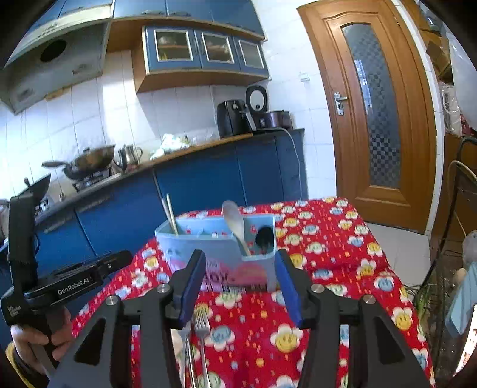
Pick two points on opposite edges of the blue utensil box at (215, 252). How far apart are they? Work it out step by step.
True size ≈ 12.6 cm
Opposite edges: (214, 216), (217, 291)
Size in the image = √((217 − 214)² + (291 − 216)²) = 75 px
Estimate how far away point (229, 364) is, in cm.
15.7
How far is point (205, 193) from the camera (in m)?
0.895
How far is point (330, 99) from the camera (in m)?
1.076
